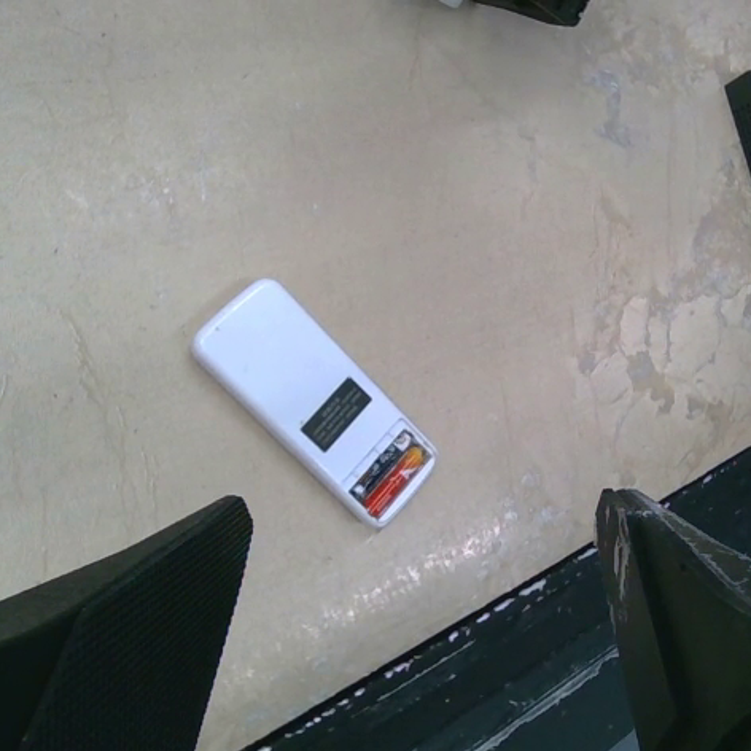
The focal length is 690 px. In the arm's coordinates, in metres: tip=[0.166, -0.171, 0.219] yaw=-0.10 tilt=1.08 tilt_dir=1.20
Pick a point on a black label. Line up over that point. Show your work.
Black label: pixel (347, 401)
Spot straight below the gripper: (253, 504)
Error right in the image: about 0.040 m
Error up in the image: about 0.051 m
Image right, in the arm's axes = (cos(yaw), sin(yaw)) = (cos(-0.10), sin(-0.10)) = (0.995, -0.100)
Image up, in the arm's axes = (-sin(yaw), cos(yaw)) = (0.100, 0.995)
Move = error right * image right + error up * image up = 0.040 * (0.995, -0.100) + 0.051 * (0.100, 0.995) = (0.045, 0.047) m
New position = tip + move = (0.166, -0.171) + (0.045, 0.047) = (0.211, -0.124) m
Length of the move = sqrt(0.045^2 + 0.047^2) = 0.065 m
Lined up already (within 0.02 m)? 0.065 >= 0.02, so no
